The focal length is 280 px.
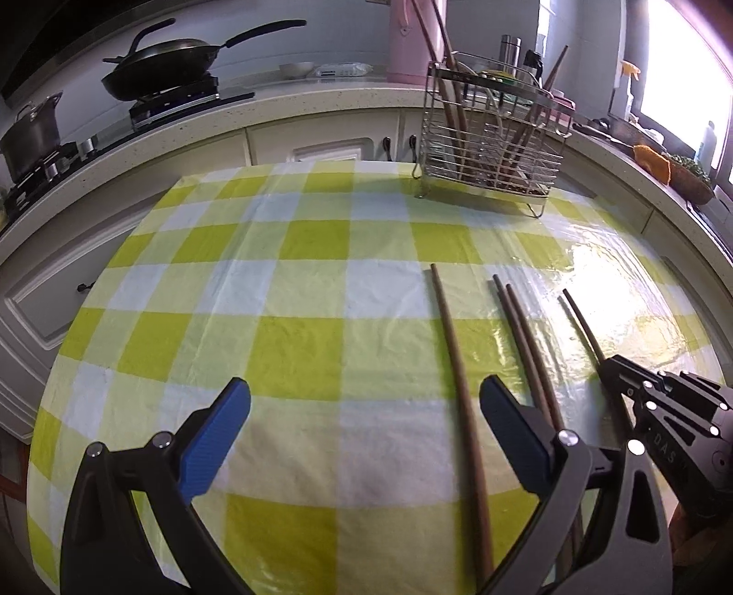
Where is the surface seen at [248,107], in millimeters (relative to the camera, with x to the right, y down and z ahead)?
(-173, -286, 320)

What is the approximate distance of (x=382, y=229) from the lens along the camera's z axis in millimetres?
250

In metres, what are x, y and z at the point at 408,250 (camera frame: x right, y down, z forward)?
(0.037, -0.043, 0.232)

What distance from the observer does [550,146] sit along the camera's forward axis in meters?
0.46

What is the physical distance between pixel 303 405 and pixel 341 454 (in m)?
0.03

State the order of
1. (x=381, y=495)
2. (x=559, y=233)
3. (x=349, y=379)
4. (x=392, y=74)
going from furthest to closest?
(x=392, y=74)
(x=559, y=233)
(x=349, y=379)
(x=381, y=495)

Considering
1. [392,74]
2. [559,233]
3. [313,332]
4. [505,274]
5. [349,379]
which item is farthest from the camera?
[392,74]

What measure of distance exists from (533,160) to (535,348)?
0.22m

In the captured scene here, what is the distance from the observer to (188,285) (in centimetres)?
20.0

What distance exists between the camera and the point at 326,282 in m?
0.20

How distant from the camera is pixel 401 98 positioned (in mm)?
416

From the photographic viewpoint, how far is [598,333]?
0.580 feet

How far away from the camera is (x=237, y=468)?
117mm

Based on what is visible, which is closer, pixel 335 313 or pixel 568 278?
pixel 335 313

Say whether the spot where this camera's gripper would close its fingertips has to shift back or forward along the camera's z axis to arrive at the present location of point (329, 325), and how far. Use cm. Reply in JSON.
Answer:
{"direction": "forward", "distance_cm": 4.9}

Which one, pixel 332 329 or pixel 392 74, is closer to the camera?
pixel 332 329

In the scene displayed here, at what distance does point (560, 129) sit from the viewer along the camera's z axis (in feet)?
1.33

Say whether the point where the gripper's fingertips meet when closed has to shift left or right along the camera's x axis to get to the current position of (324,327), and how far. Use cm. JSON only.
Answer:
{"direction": "left", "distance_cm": 2.6}

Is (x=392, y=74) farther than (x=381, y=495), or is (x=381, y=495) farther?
(x=392, y=74)

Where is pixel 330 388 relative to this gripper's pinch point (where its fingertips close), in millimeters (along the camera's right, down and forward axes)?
(-19, 13, 20)

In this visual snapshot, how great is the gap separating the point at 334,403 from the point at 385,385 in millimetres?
31

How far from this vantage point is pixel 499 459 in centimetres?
12.2

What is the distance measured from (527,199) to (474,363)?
0.21 metres

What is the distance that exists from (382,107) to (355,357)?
482 millimetres

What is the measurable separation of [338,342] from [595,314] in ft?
0.74

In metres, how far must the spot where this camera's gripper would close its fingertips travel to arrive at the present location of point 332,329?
0.05

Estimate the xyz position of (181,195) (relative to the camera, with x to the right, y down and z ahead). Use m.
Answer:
(-0.254, -0.147, 0.311)
